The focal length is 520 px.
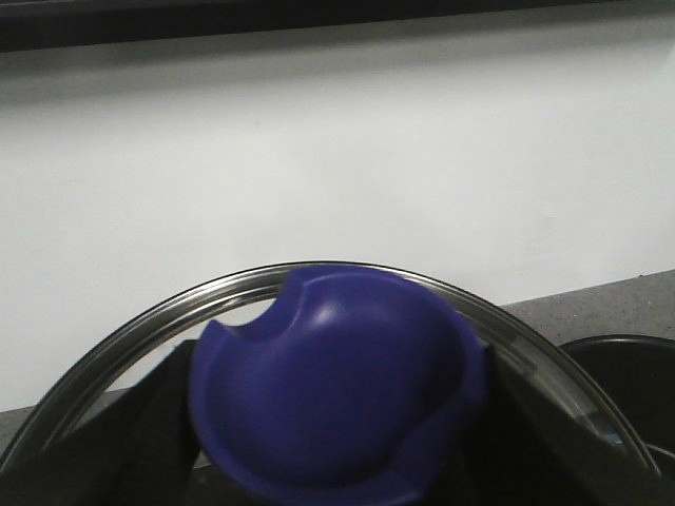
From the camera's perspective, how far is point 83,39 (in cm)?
25.8

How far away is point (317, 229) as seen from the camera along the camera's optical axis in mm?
435

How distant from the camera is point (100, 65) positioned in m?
0.33

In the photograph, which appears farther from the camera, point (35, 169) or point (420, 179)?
point (420, 179)

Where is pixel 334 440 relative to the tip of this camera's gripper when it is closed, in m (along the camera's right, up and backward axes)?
(0.000, -0.009, 0.012)

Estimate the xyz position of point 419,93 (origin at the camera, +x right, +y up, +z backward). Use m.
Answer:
(0.061, 0.105, -0.393)

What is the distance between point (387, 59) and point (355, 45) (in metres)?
0.03

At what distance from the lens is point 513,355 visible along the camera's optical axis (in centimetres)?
17.2

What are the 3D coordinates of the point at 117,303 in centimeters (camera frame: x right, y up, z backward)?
(-17.7, -5.7, -42.1)

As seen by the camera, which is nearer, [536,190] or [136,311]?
[136,311]

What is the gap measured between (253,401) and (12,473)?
0.154 feet

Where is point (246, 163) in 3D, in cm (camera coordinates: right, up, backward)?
(-6.8, 5.1, -38.6)

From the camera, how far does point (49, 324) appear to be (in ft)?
1.36

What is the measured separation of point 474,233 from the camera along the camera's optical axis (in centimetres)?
48.1

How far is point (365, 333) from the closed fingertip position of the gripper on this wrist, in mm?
12

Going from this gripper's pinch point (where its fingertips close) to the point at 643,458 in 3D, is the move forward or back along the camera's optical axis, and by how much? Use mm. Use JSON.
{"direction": "forward", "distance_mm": 23}

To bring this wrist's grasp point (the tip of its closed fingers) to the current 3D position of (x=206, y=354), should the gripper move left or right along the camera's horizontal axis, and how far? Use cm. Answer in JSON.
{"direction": "left", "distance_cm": 2.6}

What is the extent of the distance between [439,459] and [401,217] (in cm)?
36.5

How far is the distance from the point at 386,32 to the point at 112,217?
9.32 inches

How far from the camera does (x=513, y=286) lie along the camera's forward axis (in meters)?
0.53

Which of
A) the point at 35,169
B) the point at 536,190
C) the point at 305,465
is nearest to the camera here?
the point at 305,465

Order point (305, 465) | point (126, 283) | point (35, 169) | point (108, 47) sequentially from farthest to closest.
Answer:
point (126, 283), point (35, 169), point (108, 47), point (305, 465)

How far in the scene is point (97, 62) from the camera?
1.065 feet

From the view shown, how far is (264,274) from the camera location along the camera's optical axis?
192 mm

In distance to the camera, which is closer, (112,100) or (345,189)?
(112,100)

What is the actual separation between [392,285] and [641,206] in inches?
19.20

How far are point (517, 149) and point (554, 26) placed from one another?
0.10 meters
